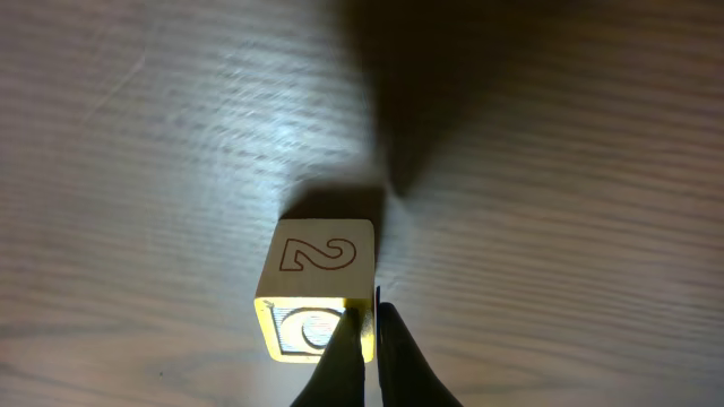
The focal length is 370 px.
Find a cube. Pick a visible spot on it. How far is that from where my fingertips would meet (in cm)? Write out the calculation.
Where the fingertips would meet: at (357, 336), depth ~ 9.5 cm
Cube: at (318, 275), depth ~ 9.9 cm
Ahead = object depth - fingertip depth = 9.9 - 9.5 = 0.4 cm
Right of the fingertips ~ -1.1 cm
Down from the fingertips ~ -1.5 cm
Distance = sqrt(ahead**2 + right**2 + down**2) = sqrt(0.4**2 + (-1.1)**2 + (-1.5)**2) = 1.9 cm
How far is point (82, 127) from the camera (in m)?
0.10
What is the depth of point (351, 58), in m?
0.09
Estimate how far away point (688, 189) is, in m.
0.10
